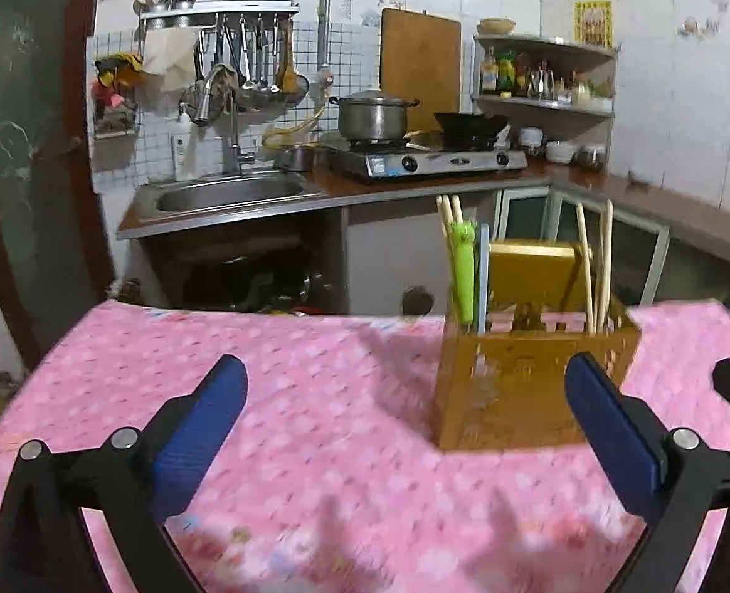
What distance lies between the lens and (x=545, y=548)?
21.7 centimetres

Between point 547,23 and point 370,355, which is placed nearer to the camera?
point 370,355

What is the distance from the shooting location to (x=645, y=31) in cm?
113.7

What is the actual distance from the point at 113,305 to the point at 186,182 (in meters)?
0.88

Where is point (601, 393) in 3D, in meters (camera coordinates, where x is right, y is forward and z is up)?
(0.058, 0.083, -0.026)

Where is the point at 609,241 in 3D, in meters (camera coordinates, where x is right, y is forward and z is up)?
(0.214, 0.289, 0.044)

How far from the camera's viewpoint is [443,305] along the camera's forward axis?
58.08 inches

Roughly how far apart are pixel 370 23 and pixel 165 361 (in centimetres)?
154.0

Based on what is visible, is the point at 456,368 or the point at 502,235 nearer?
the point at 456,368

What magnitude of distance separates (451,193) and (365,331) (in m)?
0.91

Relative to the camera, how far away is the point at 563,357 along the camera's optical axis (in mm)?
253

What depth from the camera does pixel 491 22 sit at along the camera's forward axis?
4.738ft

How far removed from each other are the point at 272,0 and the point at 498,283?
1.40 m

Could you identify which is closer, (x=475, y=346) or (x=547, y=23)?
(x=475, y=346)

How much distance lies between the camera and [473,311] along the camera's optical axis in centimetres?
30.0

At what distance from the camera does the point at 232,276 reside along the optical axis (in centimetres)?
134.7

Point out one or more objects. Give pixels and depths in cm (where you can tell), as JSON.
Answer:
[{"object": "sink", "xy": [229, 195]}, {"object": "green-handled utensil", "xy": [464, 264], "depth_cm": 29.4}, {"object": "gas stove", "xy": [429, 161], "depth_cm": 117.3}, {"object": "brown wooden utensil holder", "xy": [530, 383], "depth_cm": 26.8}, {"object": "dark door", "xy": [34, 133]}]

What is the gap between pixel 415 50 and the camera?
1447 mm
